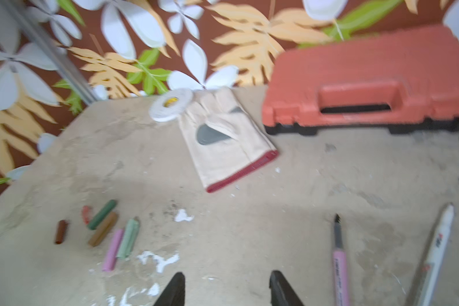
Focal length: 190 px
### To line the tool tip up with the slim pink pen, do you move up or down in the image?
Down.

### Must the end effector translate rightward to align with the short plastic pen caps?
No.

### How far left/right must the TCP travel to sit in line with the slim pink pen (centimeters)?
Right by 11.8cm.

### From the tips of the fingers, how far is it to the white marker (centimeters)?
~21.5cm.

